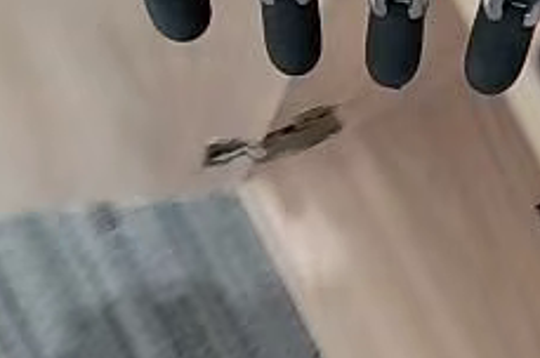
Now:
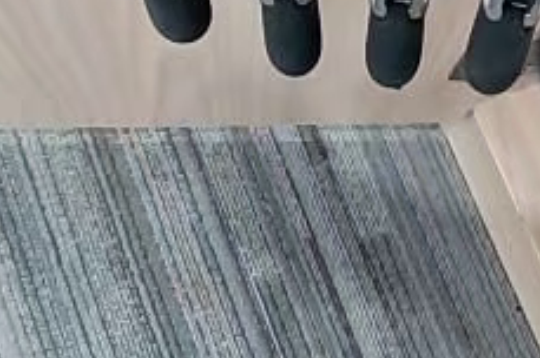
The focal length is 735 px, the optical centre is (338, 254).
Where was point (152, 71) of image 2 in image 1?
out of view
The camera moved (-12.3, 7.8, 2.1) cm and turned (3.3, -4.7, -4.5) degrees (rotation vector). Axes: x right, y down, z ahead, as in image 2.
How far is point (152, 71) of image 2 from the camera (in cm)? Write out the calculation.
Same point in image 1: out of view, so can't triangulate
Depth ≈ 46.9 cm
